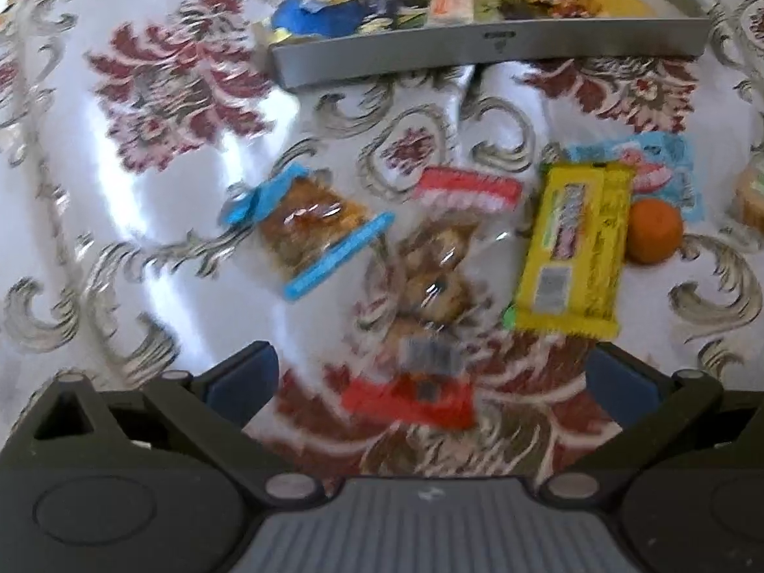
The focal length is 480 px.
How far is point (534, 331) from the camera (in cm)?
22.6
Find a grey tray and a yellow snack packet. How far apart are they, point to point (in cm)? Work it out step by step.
Grey tray: pixel (304, 60), depth ≈ 33.3 cm
Yellow snack packet: pixel (575, 260), depth ≈ 23.5 cm
Gap in the image plane ≈ 21.8 cm
Depth gap = 33.3 − 23.5 = 9.8 cm
Total distance = √(gap in the image plane² + depth gap²) = √(21.8² + 9.8²) = 23.9 cm
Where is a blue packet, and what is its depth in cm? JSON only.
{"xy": [661, 157], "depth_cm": 28.4}
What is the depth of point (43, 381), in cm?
17.3
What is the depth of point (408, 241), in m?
0.244
